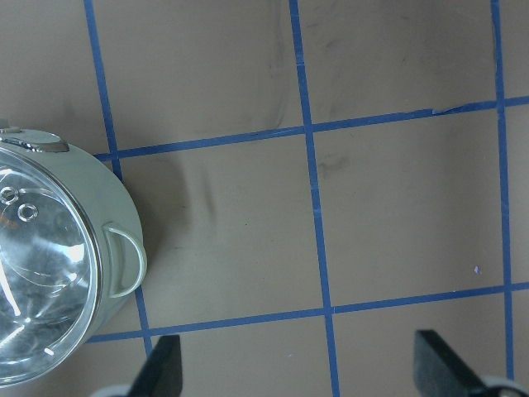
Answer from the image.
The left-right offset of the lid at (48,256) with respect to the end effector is 27 cm to the left.
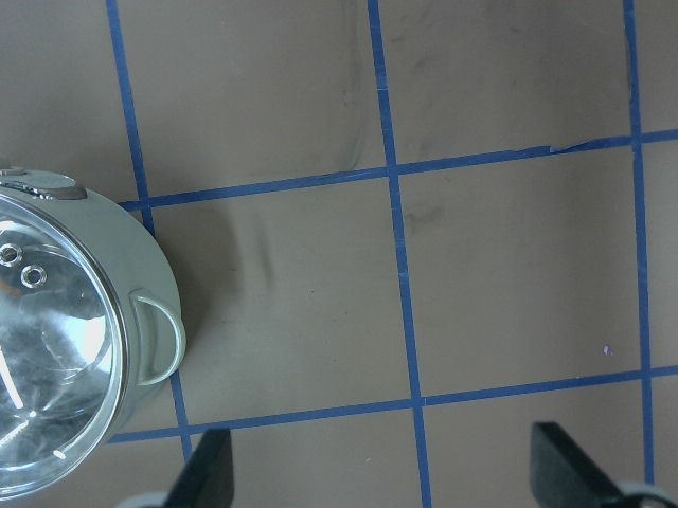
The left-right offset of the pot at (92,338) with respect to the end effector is 24 cm to the left.
